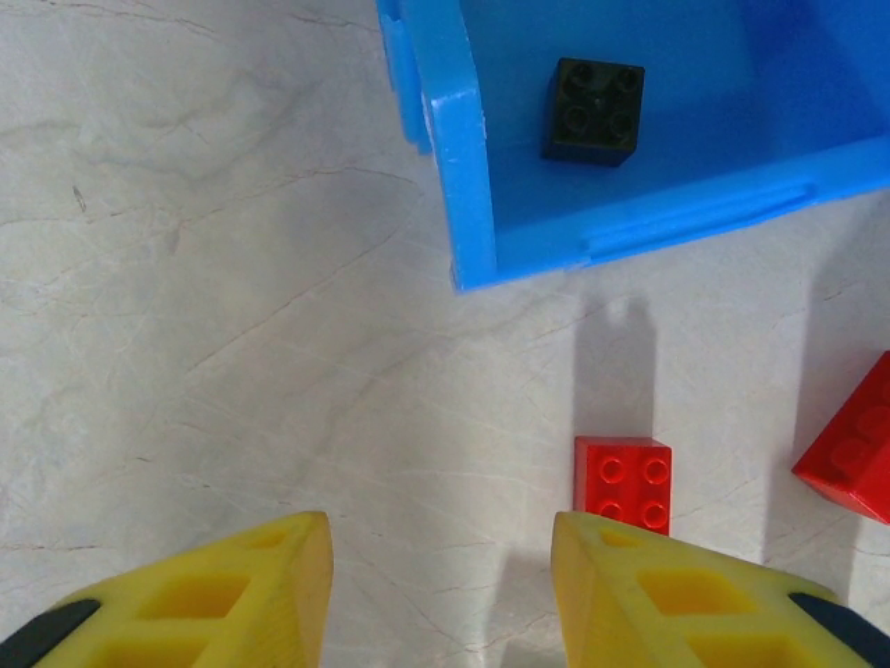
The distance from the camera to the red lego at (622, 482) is 7.8 inches.
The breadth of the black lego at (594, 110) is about 1.3 inches.
